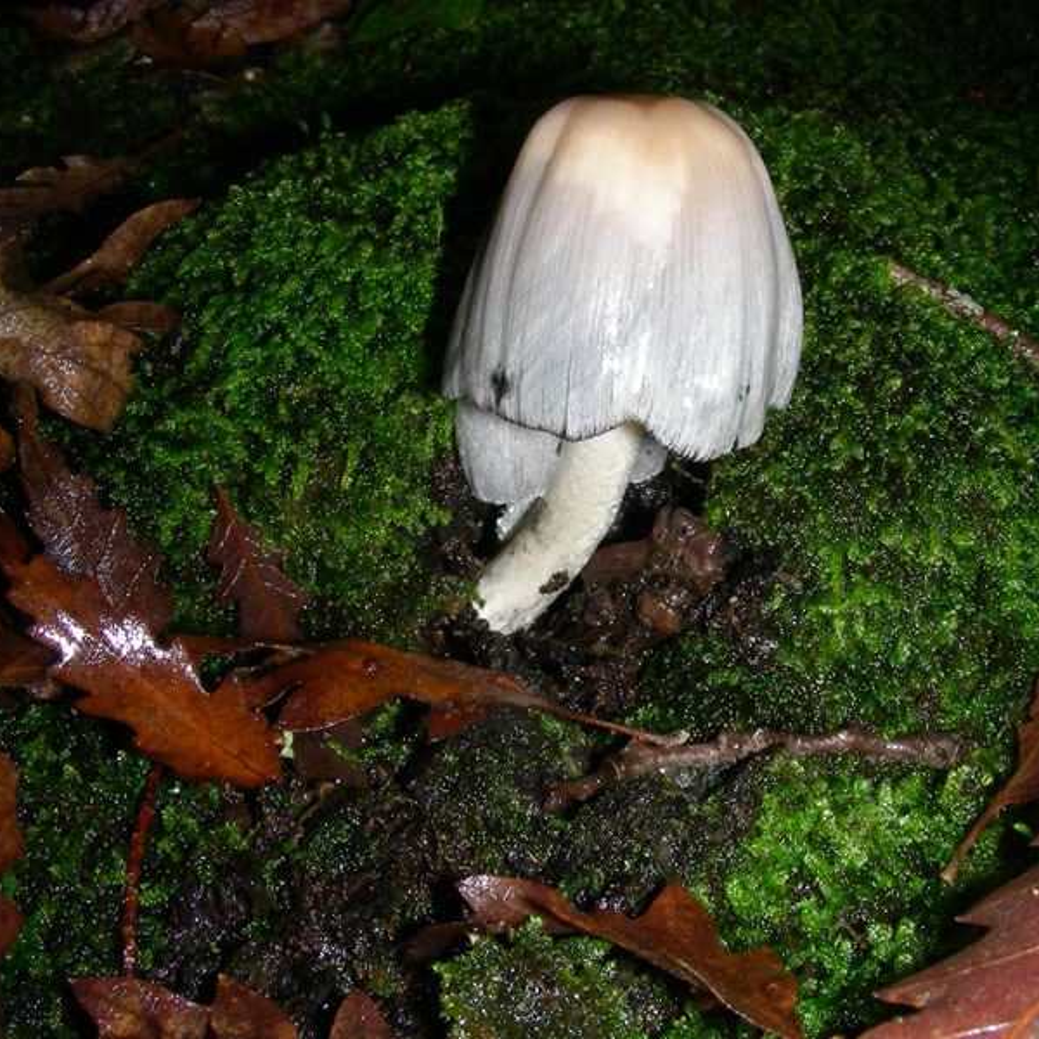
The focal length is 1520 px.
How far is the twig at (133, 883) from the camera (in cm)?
25.8
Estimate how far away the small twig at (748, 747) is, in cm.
27.0
